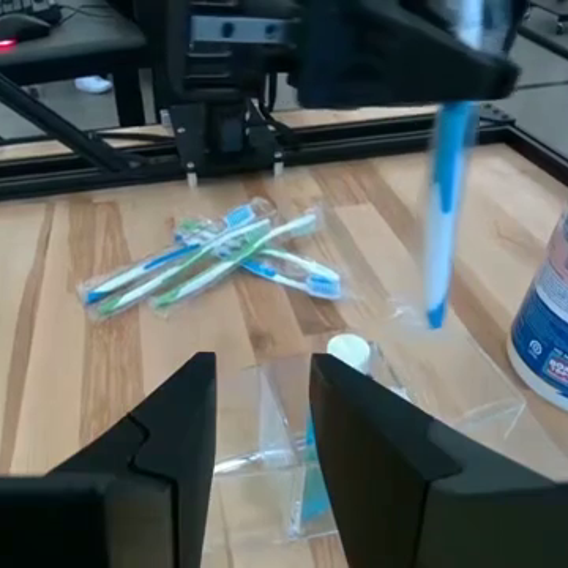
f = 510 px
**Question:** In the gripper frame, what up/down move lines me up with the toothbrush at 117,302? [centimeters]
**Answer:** down by 11.7cm

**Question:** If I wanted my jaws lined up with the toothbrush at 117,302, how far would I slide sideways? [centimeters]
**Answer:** left by 9.7cm

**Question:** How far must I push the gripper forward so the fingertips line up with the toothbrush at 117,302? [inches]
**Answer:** roughly 12.7in

